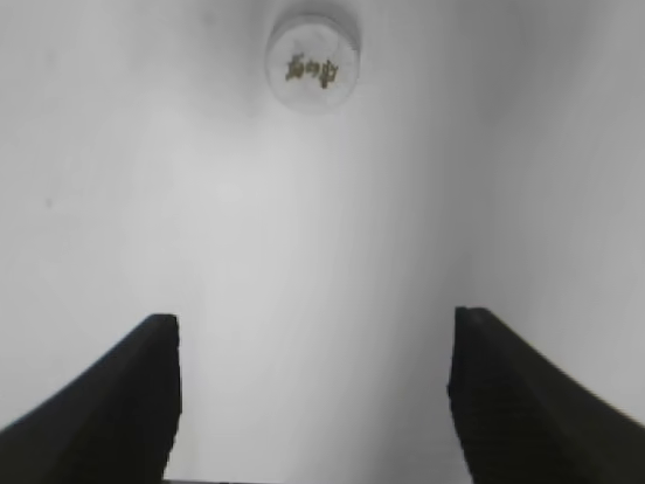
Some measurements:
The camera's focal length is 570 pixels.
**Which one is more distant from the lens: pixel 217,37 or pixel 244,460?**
pixel 244,460

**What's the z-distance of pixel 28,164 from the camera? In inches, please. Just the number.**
8.3

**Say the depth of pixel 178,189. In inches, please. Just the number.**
8.6

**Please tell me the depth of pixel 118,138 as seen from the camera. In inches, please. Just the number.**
8.2

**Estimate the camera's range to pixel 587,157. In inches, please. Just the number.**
8.5

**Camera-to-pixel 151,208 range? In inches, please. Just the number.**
8.7

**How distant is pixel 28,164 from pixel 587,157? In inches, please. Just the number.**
8.1

